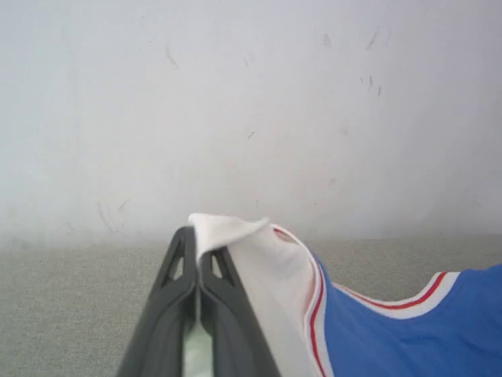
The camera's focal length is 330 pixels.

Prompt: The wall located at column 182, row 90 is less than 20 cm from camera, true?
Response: No

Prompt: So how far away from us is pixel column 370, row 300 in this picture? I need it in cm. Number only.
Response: 40.5

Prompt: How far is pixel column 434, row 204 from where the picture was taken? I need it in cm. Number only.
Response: 62.0

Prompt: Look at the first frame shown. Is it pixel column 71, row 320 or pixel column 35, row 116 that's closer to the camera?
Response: pixel column 71, row 320

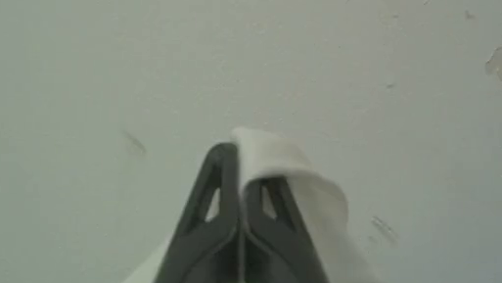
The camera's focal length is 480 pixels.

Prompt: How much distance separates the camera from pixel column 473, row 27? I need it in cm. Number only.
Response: 26.6

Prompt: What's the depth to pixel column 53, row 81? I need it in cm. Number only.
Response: 24.6

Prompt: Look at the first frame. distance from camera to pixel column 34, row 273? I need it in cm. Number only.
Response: 37.4

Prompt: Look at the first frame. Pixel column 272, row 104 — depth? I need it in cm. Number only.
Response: 45.7

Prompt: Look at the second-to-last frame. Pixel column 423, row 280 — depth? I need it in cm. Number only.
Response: 45.7

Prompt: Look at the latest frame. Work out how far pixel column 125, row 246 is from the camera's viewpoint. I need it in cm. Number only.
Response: 26.5

